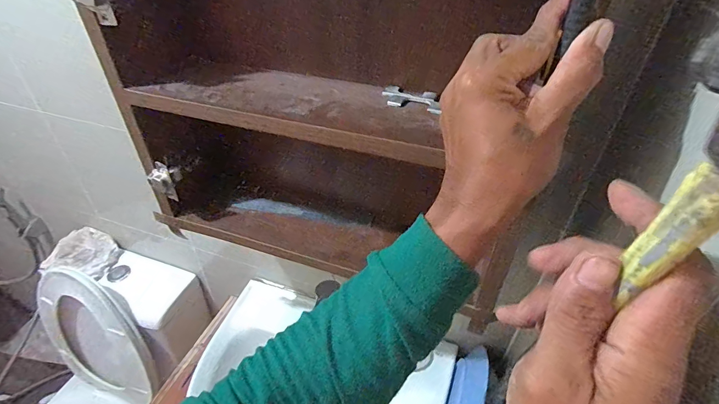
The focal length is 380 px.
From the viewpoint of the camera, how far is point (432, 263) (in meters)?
0.260

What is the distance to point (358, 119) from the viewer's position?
0.424m

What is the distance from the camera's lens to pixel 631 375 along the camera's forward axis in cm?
16.8

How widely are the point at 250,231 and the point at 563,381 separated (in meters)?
0.480

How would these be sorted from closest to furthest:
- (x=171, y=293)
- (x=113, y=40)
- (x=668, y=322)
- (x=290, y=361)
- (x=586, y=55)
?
(x=668, y=322)
(x=586, y=55)
(x=290, y=361)
(x=113, y=40)
(x=171, y=293)

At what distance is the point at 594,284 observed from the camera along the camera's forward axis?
0.183 m

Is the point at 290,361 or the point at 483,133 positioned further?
the point at 290,361

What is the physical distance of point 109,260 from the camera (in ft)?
3.055

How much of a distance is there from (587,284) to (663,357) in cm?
4.0

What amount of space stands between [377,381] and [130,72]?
44.8cm

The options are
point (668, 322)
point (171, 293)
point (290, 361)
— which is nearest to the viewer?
point (668, 322)

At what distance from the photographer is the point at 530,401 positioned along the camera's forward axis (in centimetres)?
17.9

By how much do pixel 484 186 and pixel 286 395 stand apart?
0.198 m

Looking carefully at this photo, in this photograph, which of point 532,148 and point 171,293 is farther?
point 171,293

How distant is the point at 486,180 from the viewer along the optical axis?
0.825 ft

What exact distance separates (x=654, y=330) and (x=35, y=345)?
1679 mm

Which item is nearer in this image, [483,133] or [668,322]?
[668,322]

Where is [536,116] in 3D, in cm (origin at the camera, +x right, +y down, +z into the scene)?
(11.3, -5.4, 24.4)

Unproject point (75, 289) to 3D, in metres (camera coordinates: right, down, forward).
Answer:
(-0.623, 0.193, 0.841)

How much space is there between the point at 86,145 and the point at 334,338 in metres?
1.007

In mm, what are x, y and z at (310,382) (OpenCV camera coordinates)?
(-35, 126, 269)

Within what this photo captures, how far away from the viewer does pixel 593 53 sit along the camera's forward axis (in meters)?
0.236

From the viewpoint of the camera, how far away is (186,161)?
0.555m
